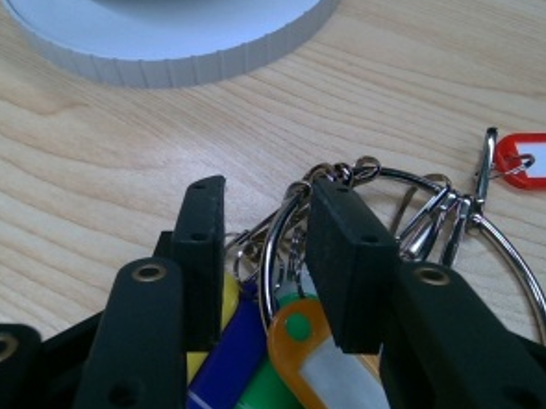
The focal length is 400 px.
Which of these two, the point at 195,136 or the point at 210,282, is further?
the point at 195,136

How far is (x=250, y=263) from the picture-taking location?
126 mm

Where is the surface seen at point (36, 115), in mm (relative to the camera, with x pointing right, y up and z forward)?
(-95, 36, 152)

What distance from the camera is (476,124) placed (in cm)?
15.9

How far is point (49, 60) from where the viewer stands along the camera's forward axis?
164 mm

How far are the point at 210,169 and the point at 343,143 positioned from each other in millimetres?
50

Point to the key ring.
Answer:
(430,232)

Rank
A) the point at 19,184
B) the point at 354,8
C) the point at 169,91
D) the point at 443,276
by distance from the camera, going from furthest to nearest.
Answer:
1. the point at 354,8
2. the point at 169,91
3. the point at 19,184
4. the point at 443,276

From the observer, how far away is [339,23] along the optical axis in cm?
17.9

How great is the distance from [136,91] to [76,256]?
0.07m

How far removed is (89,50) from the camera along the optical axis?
0.15m

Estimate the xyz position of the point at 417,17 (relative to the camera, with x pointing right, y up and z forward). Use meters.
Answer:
(0.063, 0.083, 0.182)

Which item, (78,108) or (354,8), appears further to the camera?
(354,8)

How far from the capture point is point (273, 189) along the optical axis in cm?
14.3

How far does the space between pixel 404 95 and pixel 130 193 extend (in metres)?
0.11

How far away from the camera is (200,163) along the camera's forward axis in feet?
0.48

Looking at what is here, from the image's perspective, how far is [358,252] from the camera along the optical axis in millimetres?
71

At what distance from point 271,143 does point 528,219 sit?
0.09m
